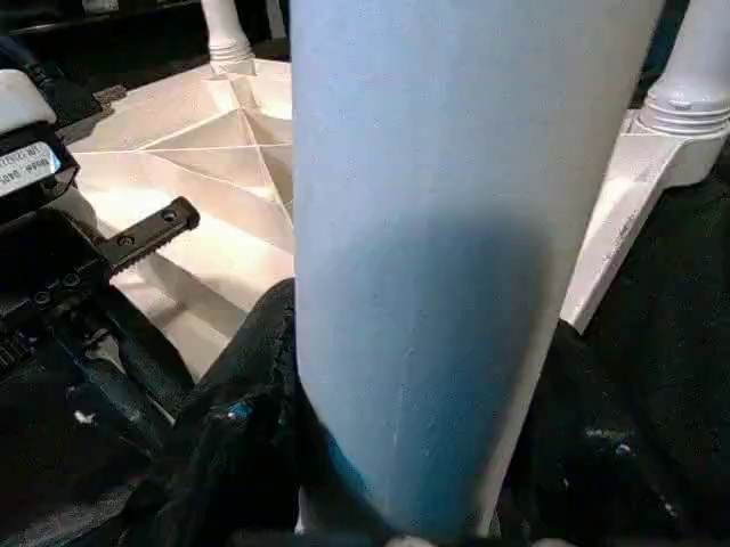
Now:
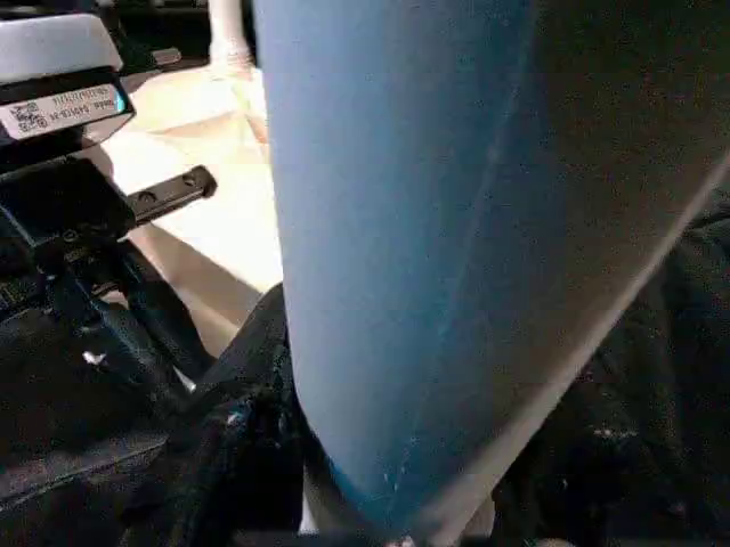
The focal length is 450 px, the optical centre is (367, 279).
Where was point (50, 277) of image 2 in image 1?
[32, 339]
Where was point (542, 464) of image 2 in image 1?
on the gripper
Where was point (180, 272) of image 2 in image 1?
[183, 297]
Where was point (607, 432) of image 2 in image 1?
on the gripper
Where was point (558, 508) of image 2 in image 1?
on the gripper
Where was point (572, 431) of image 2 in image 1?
on the gripper
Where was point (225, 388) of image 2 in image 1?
on the gripper
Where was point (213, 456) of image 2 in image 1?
on the gripper
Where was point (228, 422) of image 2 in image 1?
on the gripper
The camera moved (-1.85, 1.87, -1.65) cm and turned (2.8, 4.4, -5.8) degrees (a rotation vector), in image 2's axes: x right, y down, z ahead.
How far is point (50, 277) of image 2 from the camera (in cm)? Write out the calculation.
Same point in image 1: (32, 339)
Lens distortion: small
Without the rotation = (32, 339) rotated by (-2.8, -4.4, 5.8) degrees = (-33, 328)
Disparity in x = -33 - 50 = -83 px
Pixels from centre = -33 - 367 = -400 px
Depth = (focal length * move right - pixels from centre * move ahead) / disparity = (450 * (-1.85) - (-400) * (-1.65)) / (-83) = (-832.5 - 660) / (-83) = -1492.5 / (-83) = 18.0 cm
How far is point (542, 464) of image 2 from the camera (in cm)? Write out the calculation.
Same point in image 1: it moves with the camera, so can't triangulate
Estimated depth ≈ 7.3 cm
